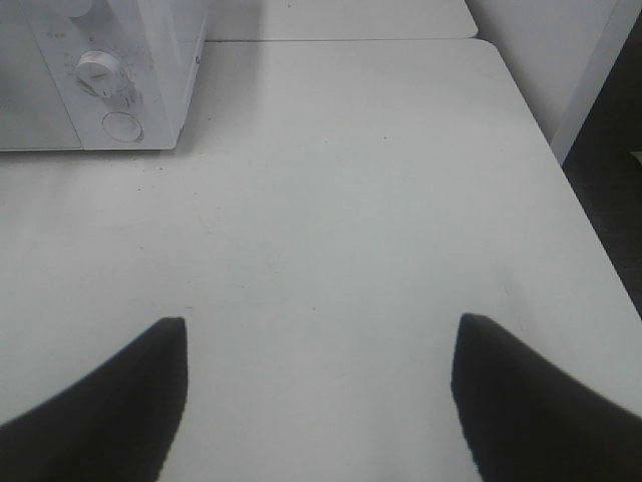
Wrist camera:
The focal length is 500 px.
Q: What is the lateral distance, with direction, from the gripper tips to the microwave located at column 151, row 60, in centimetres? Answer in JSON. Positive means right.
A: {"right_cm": -14.0}
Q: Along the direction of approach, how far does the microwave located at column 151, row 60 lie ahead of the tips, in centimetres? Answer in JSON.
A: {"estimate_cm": 36.6}
